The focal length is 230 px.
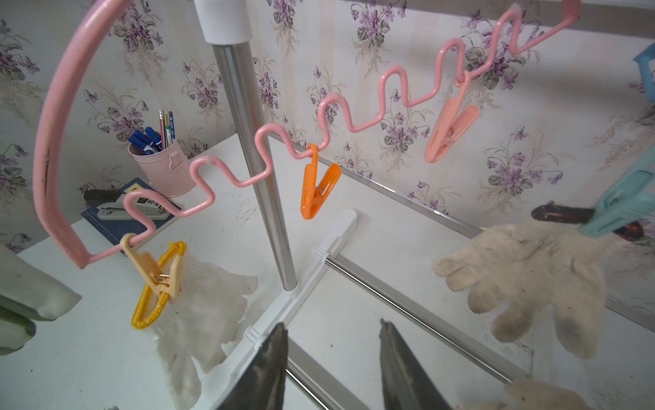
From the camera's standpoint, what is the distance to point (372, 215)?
0.528 m

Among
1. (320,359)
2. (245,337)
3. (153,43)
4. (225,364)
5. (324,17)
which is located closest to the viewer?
(225,364)

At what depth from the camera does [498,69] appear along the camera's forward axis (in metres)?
0.371

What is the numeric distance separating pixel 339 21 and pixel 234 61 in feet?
1.440

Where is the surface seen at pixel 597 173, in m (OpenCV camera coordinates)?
(0.426, -0.044, 0.364)

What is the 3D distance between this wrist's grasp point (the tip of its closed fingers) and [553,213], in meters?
0.210

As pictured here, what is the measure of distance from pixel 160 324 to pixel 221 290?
7.8cm

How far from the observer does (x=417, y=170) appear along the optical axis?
1.795 feet

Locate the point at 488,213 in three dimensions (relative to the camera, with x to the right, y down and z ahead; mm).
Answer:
(346, 20, 502)

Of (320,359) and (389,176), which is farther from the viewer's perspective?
(389,176)

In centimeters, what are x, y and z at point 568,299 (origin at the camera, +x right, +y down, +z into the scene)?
(23.9, 8.9, 23.0)

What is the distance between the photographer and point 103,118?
0.532 meters

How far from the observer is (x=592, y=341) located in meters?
0.224

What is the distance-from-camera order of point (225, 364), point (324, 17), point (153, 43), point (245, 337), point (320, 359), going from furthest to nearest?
point (153, 43)
point (324, 17)
point (320, 359)
point (245, 337)
point (225, 364)

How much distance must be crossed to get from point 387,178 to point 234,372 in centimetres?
49.1

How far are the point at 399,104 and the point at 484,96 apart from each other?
15.5 centimetres

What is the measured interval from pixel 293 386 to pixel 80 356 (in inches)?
12.77

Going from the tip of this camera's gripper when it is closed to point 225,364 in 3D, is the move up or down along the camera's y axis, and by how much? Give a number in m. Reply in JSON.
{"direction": "down", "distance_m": 0.145}

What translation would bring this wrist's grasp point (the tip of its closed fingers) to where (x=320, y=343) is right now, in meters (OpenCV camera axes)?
(-0.014, 0.152, 0.262)

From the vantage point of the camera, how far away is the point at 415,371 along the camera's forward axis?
0.069 meters

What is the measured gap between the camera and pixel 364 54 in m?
0.483

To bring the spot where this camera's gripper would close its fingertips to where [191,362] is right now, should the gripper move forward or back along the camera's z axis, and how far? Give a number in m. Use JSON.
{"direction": "forward", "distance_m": 0.159}

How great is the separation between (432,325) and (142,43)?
0.819m

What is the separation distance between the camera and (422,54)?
42.3cm

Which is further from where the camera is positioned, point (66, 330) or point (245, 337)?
point (66, 330)

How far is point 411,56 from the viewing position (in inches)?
17.10

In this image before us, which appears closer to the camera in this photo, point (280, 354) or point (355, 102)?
point (280, 354)
